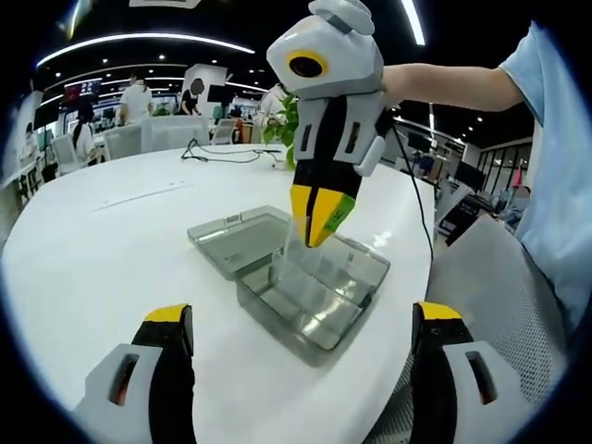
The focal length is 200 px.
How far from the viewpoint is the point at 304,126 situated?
0.157 metres

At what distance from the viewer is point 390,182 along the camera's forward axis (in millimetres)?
993

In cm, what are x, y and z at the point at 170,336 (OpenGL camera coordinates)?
(-5.6, -5.0, -5.9)

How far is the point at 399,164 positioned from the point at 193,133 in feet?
16.133

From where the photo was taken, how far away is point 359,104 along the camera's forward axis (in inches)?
4.86

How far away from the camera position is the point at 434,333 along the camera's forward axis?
63 mm

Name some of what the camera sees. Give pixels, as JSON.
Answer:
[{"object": "clear divider", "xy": [298, 259]}]

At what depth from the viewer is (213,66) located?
141.71 inches

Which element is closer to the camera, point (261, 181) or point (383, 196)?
point (261, 181)

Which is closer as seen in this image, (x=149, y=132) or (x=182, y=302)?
(x=182, y=302)

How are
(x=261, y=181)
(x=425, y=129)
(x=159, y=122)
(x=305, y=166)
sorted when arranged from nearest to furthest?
(x=305, y=166) < (x=261, y=181) < (x=159, y=122) < (x=425, y=129)

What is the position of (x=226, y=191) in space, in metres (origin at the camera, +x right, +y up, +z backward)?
(-0.186, 0.075, -0.460)

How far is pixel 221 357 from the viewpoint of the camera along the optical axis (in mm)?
133

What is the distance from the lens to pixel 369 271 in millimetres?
250

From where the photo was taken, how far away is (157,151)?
792mm

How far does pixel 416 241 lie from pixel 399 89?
0.370m

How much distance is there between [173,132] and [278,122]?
26.53 inches

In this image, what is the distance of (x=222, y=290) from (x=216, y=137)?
287.0cm
